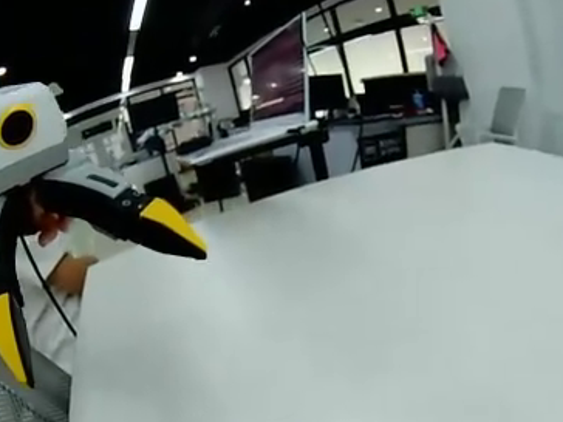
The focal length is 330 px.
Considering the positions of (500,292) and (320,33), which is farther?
(320,33)

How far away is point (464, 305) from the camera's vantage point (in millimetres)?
217

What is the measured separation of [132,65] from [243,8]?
1759 millimetres

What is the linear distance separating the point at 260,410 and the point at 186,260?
0.861 ft

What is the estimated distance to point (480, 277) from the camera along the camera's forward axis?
24.6cm

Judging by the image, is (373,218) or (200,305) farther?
(373,218)

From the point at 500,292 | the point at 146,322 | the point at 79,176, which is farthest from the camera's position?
the point at 146,322

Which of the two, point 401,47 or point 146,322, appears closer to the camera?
point 146,322

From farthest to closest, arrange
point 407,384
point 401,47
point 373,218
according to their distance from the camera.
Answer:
point 401,47 → point 373,218 → point 407,384

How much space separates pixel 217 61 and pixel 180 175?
93.72 inches

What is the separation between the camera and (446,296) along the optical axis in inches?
9.21

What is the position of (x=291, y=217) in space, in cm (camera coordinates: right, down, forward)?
(1.4, 0.9, 46.7)

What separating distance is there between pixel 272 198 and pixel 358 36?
140.29 inches

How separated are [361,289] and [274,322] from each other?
0.258ft

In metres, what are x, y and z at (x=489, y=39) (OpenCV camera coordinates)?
(1.345, -1.210, 1.622)

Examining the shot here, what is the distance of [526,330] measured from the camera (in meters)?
0.17

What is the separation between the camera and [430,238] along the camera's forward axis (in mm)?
330

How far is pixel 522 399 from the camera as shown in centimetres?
12.6

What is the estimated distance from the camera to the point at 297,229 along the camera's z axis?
41.9cm

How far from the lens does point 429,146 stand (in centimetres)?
210.1

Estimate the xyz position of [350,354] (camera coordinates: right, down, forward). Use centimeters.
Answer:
(4.6, 9.3, 19.6)

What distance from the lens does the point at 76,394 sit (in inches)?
7.48

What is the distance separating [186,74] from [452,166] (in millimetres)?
4864
